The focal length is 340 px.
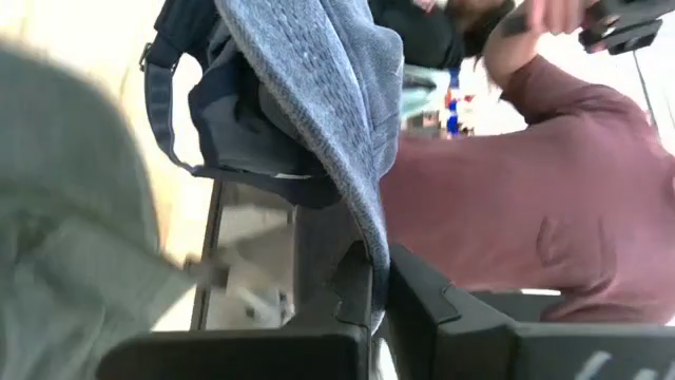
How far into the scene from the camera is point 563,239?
66.1cm

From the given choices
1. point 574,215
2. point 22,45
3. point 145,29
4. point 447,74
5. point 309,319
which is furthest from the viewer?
point 447,74

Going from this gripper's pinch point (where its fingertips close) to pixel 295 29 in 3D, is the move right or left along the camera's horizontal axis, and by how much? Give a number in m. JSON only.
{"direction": "left", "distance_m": 0.021}

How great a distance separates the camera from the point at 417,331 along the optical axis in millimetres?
68

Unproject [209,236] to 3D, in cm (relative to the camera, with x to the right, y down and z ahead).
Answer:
(-12.7, 4.2, 33.0)

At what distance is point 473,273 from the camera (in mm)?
694

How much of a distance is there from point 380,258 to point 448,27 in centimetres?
145.8

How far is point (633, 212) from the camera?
654 mm

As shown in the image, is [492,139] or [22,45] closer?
[22,45]

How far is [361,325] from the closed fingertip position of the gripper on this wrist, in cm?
5.2

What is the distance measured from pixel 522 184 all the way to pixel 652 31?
296 mm

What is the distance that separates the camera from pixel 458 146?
0.726 m

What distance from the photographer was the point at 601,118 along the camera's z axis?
70.2 centimetres

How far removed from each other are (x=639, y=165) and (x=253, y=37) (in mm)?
852

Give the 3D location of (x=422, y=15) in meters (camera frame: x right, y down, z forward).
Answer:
(0.313, -0.679, 1.292)

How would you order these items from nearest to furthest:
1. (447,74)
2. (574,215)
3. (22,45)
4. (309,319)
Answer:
(309,319) → (22,45) → (574,215) → (447,74)

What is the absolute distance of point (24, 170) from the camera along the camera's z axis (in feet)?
0.570

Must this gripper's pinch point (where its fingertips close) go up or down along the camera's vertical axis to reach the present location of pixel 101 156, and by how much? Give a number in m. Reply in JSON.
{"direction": "up", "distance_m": 0.042}

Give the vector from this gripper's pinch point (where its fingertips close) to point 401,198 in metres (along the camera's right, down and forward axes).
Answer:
(0.114, -0.009, 0.588)

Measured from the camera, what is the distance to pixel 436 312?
6.2 centimetres

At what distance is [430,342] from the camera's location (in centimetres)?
6.0

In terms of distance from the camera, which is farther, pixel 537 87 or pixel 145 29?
pixel 537 87

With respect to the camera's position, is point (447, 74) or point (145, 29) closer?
point (145, 29)

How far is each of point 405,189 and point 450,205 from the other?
9.5 cm

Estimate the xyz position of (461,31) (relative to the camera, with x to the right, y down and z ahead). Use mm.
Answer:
(483, -648, 1354)

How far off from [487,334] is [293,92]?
2.46 inches

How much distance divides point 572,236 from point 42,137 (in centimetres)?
78.5
